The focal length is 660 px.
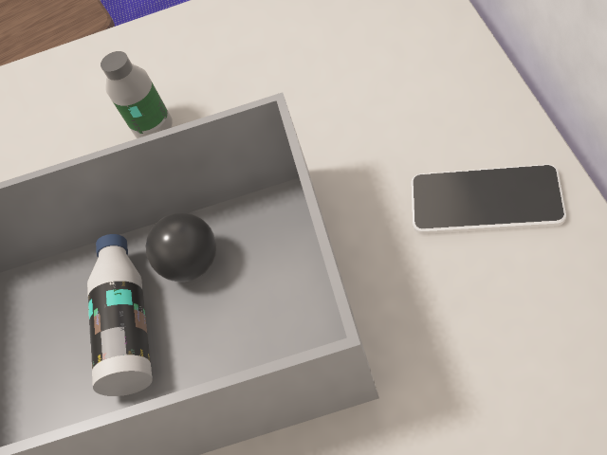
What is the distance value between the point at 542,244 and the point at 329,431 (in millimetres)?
258

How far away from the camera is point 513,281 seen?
0.591 metres

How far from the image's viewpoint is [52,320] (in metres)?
0.668

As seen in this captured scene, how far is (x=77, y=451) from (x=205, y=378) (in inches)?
5.26

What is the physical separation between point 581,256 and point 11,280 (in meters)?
0.571

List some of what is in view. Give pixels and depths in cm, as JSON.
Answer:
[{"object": "bottle", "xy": [117, 321], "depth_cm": 59.4}, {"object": "phone", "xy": [487, 199], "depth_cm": 63.3}, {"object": "ball", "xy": [181, 246], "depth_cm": 61.0}]

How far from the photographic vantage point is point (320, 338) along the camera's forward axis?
0.598 metres

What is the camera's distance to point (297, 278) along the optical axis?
63.6cm

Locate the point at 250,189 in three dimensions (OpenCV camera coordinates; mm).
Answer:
(-55, -40, 698)

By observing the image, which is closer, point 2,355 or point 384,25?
point 2,355

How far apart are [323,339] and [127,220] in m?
0.248

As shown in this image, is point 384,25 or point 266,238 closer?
point 266,238

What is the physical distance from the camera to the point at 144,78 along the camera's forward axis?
0.725 meters

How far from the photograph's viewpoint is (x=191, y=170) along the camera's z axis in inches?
25.73

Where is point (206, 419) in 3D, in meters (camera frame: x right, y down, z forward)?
(-0.074, 0.146, 0.506)

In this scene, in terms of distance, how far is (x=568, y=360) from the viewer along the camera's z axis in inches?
21.40

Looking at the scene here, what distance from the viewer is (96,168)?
2.042 ft
